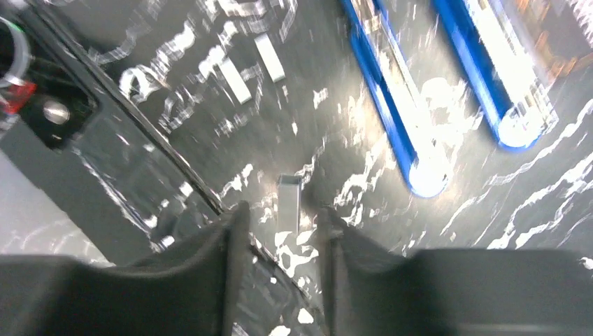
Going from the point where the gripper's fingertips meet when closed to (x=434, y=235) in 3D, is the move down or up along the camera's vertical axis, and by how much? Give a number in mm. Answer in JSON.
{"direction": "down", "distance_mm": 39}

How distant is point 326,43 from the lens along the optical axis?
0.264 metres

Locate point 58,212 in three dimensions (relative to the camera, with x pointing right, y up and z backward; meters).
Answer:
(-0.242, -0.042, -0.304)

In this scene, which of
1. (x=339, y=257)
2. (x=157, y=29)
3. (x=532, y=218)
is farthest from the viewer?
(x=157, y=29)

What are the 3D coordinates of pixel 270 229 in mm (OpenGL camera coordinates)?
(-24, -54, -282)

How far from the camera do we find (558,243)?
0.256 metres

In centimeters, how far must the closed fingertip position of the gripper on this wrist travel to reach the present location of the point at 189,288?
8.7

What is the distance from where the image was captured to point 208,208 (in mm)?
292

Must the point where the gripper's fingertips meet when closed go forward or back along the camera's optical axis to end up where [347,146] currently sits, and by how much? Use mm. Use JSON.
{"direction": "forward", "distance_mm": 120}

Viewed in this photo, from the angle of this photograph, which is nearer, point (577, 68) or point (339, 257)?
point (339, 257)

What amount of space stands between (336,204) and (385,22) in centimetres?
15.3

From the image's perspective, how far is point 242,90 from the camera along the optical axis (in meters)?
0.268

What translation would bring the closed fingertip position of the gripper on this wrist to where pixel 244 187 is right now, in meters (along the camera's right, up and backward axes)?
(-0.041, 0.002, -0.133)

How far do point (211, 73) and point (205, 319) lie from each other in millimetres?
244

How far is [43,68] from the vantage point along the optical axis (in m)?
0.288

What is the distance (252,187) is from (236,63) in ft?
0.372

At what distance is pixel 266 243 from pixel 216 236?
7.65 inches

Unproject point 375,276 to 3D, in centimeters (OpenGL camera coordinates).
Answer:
(1.1, -1.5, -4.3)

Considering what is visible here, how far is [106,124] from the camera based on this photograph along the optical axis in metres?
0.295

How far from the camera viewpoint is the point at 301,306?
0.287 metres

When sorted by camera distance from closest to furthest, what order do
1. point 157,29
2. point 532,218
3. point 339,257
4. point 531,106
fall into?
point 339,257, point 531,106, point 532,218, point 157,29

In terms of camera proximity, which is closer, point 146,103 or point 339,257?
point 339,257

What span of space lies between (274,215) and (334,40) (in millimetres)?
164

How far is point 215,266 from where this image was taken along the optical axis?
8.5 centimetres

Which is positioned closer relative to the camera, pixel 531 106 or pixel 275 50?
pixel 531 106

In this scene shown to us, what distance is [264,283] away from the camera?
29.0cm

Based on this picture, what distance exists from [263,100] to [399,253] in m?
0.184
